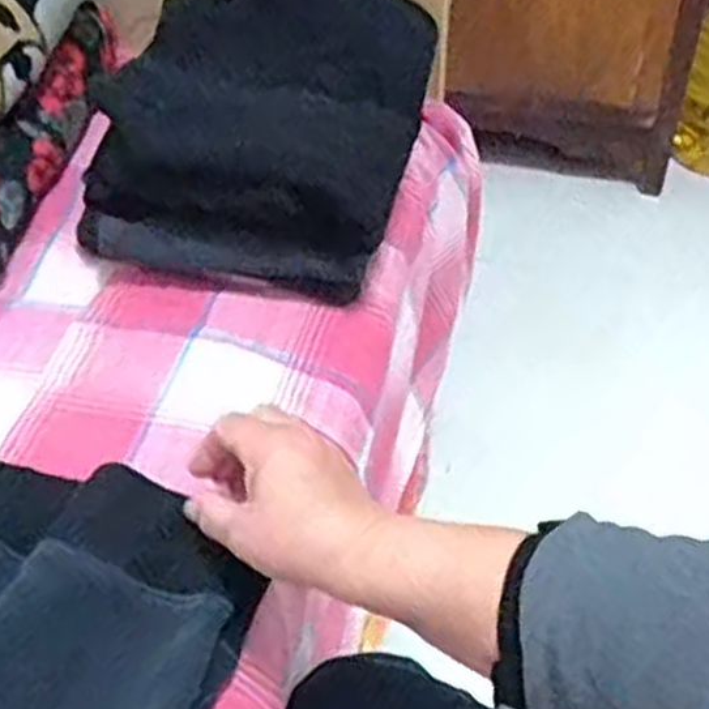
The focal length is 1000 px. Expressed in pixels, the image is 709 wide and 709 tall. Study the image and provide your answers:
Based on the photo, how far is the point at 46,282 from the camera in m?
0.728

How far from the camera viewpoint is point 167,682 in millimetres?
485

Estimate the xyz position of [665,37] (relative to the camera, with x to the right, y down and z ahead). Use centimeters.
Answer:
(46.2, -47.1, 148.0)

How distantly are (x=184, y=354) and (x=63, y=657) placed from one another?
0.795 feet

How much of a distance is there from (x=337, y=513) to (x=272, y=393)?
7.82 inches

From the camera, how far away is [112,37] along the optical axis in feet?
2.878

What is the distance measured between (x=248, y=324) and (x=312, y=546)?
0.881ft

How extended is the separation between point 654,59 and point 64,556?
1.286 meters

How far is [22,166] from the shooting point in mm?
751

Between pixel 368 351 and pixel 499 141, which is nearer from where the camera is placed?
pixel 368 351

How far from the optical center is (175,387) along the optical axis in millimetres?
653

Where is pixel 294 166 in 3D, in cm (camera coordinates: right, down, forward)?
(-4.0, -12.5, 67.7)

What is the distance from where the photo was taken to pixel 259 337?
0.696m

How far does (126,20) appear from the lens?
2.883 feet

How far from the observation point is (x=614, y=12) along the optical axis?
4.863ft

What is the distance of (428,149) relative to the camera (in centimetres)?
85.3

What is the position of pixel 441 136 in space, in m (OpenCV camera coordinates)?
(0.076, -0.188, 0.870)

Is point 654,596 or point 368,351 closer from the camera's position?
point 654,596

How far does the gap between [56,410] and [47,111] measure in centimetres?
26.4

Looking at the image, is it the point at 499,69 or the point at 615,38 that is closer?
the point at 615,38

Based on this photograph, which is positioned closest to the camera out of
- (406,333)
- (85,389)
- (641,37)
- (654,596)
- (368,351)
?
(654,596)

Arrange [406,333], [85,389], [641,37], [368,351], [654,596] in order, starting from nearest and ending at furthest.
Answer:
[654,596] < [85,389] < [368,351] < [406,333] < [641,37]

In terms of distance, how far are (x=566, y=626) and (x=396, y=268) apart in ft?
1.380
